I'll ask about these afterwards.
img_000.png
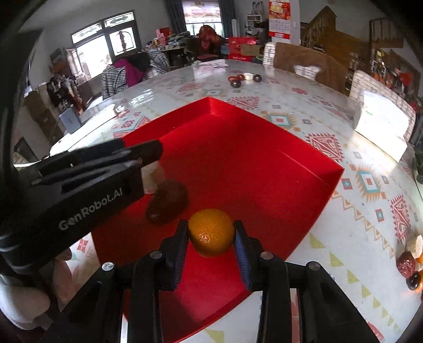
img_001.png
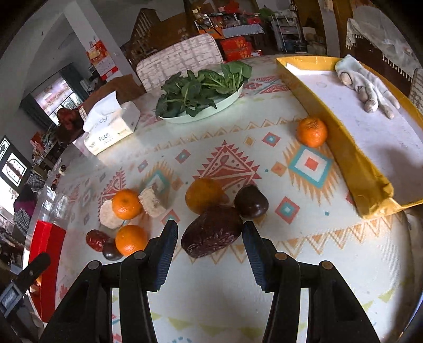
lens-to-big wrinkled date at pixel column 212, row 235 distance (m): 0.11
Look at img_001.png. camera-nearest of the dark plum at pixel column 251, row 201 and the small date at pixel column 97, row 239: dark plum
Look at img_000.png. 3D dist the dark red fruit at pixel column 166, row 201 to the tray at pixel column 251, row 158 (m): 0.11
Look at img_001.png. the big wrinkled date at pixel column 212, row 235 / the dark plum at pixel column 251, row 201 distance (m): 0.04
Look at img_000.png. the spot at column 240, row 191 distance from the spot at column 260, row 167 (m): 0.04
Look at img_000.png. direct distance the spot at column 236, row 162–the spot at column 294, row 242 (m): 0.11
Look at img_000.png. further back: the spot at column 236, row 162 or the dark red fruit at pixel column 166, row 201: spot at column 236, row 162
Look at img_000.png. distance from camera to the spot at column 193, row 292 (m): 0.11
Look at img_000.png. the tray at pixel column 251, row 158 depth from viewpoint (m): 0.19
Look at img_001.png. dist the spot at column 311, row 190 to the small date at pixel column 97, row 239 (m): 0.24
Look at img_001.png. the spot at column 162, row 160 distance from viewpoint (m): 0.22
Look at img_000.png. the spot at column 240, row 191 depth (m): 0.16
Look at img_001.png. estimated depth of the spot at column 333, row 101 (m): 0.17
